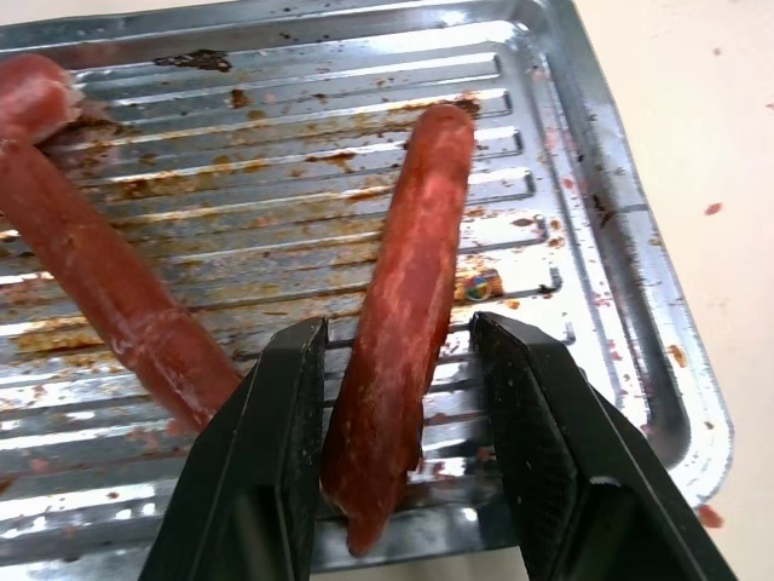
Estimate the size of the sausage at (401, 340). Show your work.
Real size ~ 9.2 cm
Endpoints: (349, 537), (463, 109)
Size in pixels = sqrt((463 - 349)**2 + (537 - 109)**2) = 443 px
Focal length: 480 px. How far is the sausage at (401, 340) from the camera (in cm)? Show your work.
Distance = focal length * real size / size in pixels = 480 * 9.2 / 443 = 10.0 cm
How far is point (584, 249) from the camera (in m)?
0.11
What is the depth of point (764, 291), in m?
0.11
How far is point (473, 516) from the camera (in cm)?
8.7
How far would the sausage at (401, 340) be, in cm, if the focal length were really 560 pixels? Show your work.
Distance = focal length * real size / size in pixels = 560 * 9.2 / 443 = 11.6 cm
